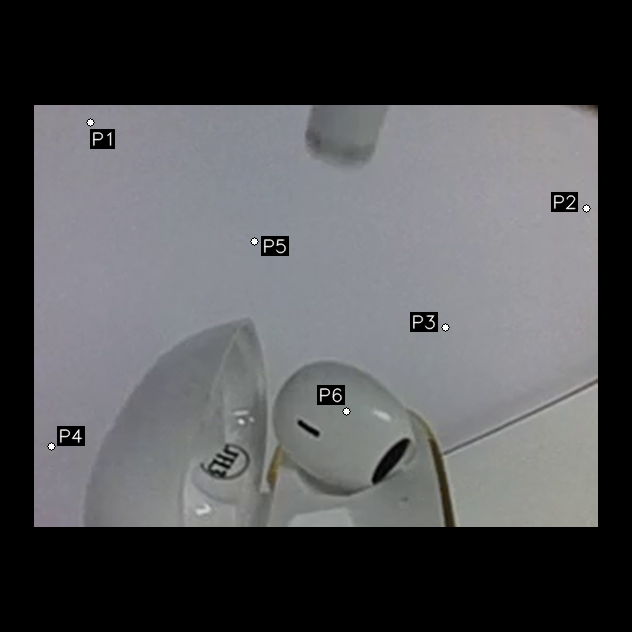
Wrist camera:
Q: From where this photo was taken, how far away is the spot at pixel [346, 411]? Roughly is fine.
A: 87 mm
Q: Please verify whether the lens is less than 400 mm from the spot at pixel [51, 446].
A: Nope
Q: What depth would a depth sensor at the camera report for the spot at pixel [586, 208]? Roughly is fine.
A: 893 mm
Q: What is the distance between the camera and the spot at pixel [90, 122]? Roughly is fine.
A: 550 mm
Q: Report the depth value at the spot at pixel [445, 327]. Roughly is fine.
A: 787 mm
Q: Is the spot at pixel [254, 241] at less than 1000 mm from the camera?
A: Yep
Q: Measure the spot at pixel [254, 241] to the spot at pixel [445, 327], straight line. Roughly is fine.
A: 261 mm
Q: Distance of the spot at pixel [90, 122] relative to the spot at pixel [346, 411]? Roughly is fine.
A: 530 mm
